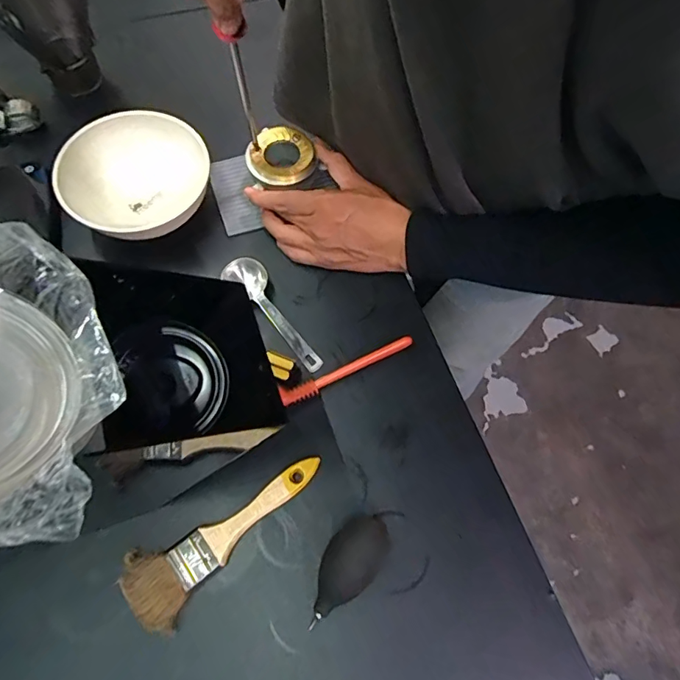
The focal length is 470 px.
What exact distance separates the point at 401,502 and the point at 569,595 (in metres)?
1.122

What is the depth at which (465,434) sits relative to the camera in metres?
0.414

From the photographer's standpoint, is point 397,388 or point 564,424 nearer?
point 397,388

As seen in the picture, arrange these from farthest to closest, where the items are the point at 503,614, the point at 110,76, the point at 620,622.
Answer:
the point at 620,622 → the point at 110,76 → the point at 503,614

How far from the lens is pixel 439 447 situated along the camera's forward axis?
0.414 m

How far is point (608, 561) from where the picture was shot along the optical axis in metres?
1.286

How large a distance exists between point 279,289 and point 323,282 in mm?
45

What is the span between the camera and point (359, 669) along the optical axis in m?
0.345

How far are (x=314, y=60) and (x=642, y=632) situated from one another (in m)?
1.532

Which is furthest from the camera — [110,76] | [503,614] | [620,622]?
[620,622]

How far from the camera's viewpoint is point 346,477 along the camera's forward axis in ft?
1.327

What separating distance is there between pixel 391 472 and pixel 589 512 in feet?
3.883

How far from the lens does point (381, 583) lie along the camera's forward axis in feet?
1.200

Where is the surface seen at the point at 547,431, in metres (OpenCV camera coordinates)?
(0.619, 0.273, 1.389)

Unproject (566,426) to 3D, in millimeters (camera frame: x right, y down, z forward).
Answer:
(678, 259, 1398)

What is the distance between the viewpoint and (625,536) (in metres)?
1.315

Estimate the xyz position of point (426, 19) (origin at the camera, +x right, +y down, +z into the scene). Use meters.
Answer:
(0.040, -0.150, 0.218)

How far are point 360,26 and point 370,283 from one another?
0.242 meters

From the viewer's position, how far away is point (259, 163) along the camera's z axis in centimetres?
46.9

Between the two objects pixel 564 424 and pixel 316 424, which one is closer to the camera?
pixel 316 424

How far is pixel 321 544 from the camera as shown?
380 millimetres

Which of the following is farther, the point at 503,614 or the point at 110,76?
the point at 110,76

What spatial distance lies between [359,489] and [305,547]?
64 millimetres
